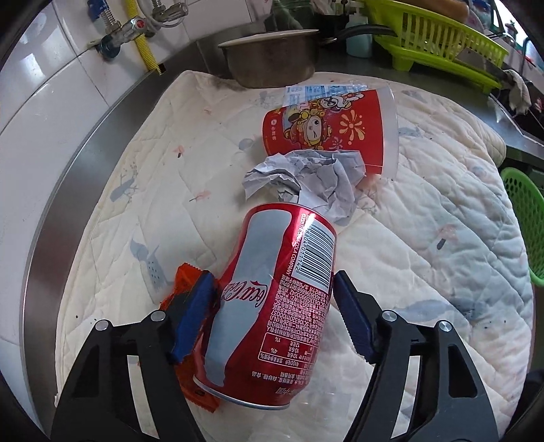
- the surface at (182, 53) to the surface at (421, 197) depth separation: 13.8 cm
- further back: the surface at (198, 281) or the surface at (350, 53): the surface at (350, 53)
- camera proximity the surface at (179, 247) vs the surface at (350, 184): the surface at (350, 184)
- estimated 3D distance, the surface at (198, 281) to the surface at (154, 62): 37.8 cm
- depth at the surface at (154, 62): 24.1 cm
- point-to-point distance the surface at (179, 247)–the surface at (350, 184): 16.5 cm
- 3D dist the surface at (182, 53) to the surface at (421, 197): 48.5 cm
